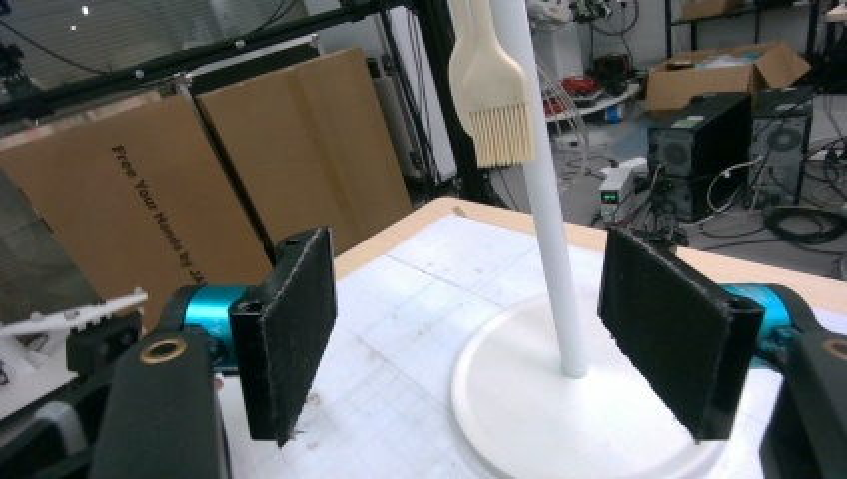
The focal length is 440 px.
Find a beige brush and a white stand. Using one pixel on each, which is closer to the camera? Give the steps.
Beige brush: at (496, 88), depth ≈ 23.3 cm
White stand: at (554, 424), depth ≈ 31.3 cm
Depths: 23.3 < 31.3
Closer: beige brush
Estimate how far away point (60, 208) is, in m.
1.592
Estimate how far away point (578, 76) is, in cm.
300.7
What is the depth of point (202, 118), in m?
1.843
